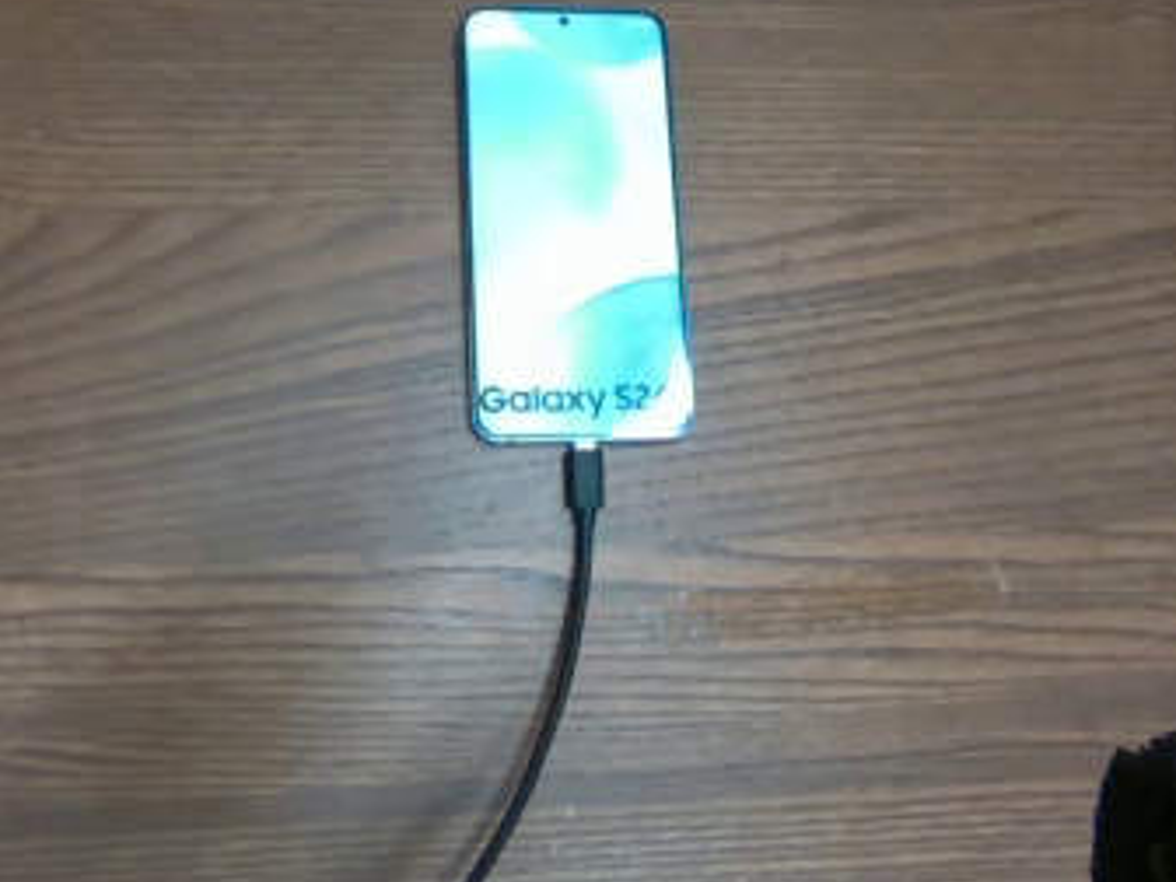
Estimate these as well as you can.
Does the phone at 582,372 measure less than 4.2 inches from side to side?
1. Yes 2. No
Answer:
1. Yes
How far is the phone at 582,372 from where the picture was taken?
1. 6.6 inches 2. 10.0 inches 3. 15.2 inches 4. 4.3 inches
Answer:
3. 15.2 inches
What size is the phone at 582,372 along its longest edge?
1. 2.9 inches 2. 6.2 inches 3. 28.9 inches 4. 13.4 inches
Answer:
2. 6.2 inches
